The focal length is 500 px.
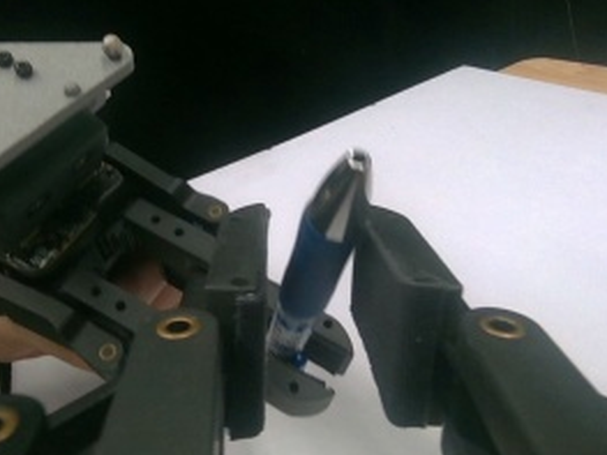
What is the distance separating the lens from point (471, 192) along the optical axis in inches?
13.87

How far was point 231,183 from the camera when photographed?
0.42 meters

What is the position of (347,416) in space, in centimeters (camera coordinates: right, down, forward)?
(1.9, 8.3, 22.4)

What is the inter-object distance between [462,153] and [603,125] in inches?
4.09

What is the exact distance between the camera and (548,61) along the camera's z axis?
0.57m

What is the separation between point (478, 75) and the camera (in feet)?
1.73

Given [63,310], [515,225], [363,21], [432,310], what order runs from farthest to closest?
1. [363,21]
2. [515,225]
3. [63,310]
4. [432,310]

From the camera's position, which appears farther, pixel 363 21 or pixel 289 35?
pixel 363 21

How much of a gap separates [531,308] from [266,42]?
2.867 ft

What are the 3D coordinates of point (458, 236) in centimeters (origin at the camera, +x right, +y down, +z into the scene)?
(9.4, 0.5, 31.5)

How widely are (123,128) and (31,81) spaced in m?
0.83

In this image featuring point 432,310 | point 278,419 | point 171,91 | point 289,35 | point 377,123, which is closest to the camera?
point 432,310

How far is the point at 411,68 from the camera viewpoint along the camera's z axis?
1230 mm

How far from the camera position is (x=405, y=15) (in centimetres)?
116.4

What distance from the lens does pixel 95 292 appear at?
15.9 cm

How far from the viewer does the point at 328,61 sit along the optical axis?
1.10m

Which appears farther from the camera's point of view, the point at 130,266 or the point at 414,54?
the point at 414,54

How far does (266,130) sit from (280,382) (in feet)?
3.18

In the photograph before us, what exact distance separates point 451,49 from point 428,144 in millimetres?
960

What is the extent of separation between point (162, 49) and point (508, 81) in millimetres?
629

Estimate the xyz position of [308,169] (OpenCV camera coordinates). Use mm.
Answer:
(3, -49, 422)

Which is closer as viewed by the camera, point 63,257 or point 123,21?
point 63,257

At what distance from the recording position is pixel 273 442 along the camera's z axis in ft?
0.72
